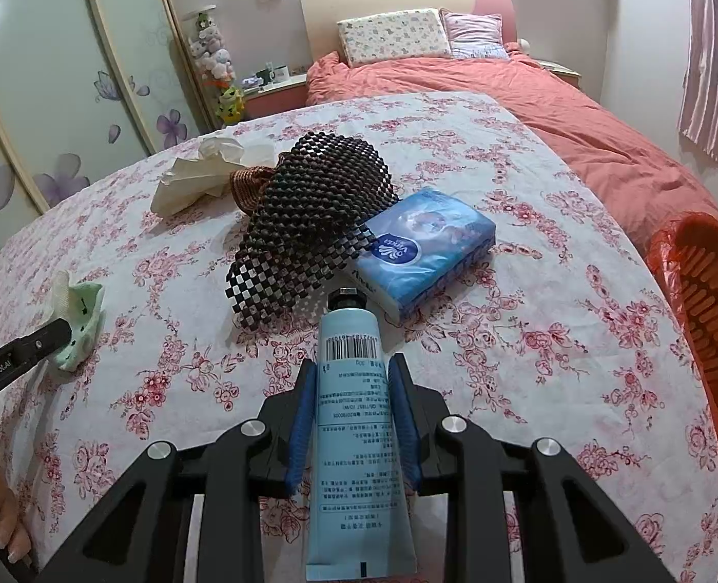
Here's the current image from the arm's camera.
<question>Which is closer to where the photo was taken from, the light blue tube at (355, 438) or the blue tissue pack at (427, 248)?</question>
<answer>The nearer one is the light blue tube.</answer>
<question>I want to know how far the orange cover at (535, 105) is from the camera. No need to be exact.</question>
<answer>Approximately 947 millimeters.</answer>
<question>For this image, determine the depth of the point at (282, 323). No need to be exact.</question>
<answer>149 millimeters, roughly.</answer>
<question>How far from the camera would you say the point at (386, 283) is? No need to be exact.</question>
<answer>About 132 millimeters from the camera.</answer>
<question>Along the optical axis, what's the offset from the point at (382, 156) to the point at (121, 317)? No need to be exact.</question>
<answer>Looks like -72 millimeters.</answer>
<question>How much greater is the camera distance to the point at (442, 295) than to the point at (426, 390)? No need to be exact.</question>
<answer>57 millimeters, approximately.</answer>
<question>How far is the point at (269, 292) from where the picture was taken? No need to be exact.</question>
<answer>146 millimeters from the camera.</answer>
